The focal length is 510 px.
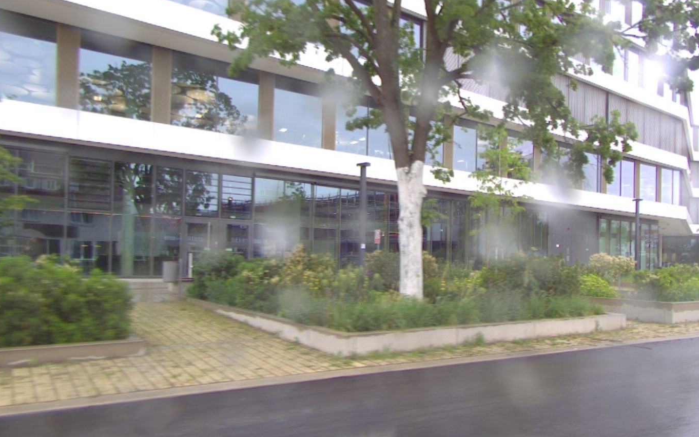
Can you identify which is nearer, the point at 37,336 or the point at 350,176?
the point at 37,336

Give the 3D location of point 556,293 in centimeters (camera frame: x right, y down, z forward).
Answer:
(418, 146, 1011)

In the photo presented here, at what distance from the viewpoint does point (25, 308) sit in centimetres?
647

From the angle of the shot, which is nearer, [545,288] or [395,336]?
[395,336]

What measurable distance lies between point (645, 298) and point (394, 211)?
7.04m

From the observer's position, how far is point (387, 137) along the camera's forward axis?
453 inches

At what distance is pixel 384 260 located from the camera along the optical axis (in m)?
14.1

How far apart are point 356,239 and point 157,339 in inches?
462

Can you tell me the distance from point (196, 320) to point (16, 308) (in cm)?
336

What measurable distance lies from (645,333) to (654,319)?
2932 mm

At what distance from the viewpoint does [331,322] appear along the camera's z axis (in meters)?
7.53

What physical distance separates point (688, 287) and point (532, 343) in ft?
30.8

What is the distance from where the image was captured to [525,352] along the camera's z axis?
24.8 ft

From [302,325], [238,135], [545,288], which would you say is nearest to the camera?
[302,325]

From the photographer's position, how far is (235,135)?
22706 mm

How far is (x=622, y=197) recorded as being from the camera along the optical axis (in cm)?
3926

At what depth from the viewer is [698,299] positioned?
13224mm

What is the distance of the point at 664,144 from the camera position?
43933 millimetres

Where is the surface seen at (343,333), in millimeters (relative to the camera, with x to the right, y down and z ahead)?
(-89, 1537, 6966)

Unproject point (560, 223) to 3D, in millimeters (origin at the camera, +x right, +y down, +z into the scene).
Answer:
(15691, 386, 37496)

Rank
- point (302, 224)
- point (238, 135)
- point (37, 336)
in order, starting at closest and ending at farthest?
point (37, 336) → point (238, 135) → point (302, 224)

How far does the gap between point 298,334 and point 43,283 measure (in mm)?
3580

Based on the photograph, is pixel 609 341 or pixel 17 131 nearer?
pixel 609 341
